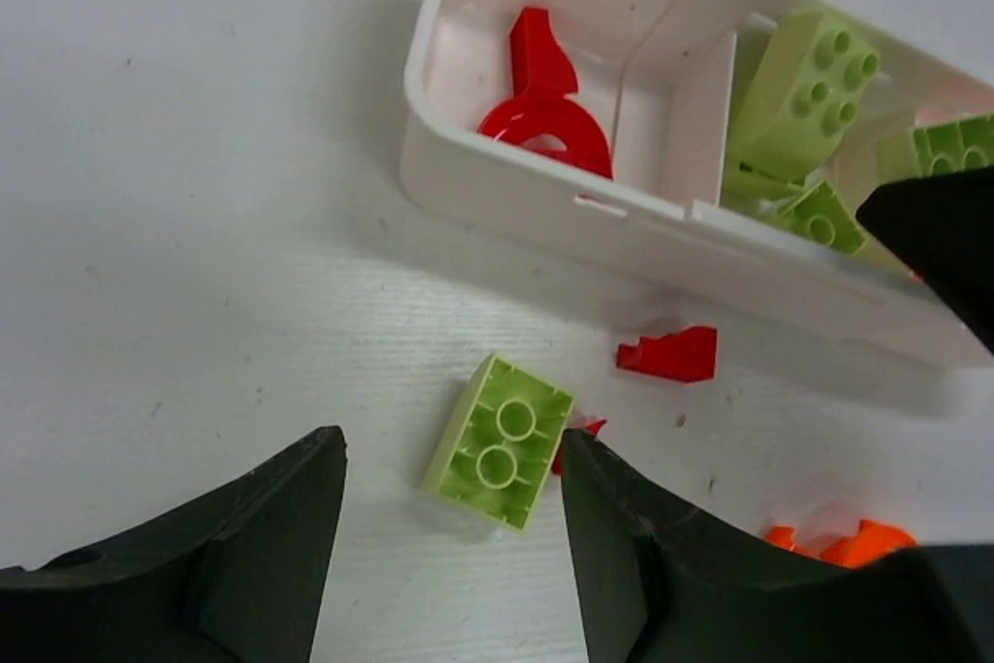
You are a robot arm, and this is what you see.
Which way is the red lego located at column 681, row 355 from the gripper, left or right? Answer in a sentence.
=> With respect to the fingers, the red lego located at column 681, row 355 is located on the right.
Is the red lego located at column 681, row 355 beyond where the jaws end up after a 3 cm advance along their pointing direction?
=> yes
